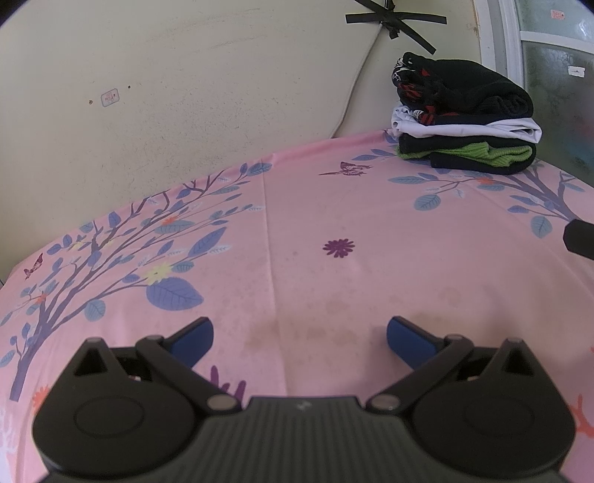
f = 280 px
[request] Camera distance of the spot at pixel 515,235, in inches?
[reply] 7.8 in
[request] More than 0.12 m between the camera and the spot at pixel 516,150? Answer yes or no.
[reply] yes
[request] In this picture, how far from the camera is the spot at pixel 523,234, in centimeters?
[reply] 19.5 cm
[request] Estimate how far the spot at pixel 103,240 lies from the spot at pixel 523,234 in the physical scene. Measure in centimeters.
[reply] 55.3 cm
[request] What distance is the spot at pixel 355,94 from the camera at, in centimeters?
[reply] 43.0 cm
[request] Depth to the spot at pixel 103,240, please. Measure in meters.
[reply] 0.363 m
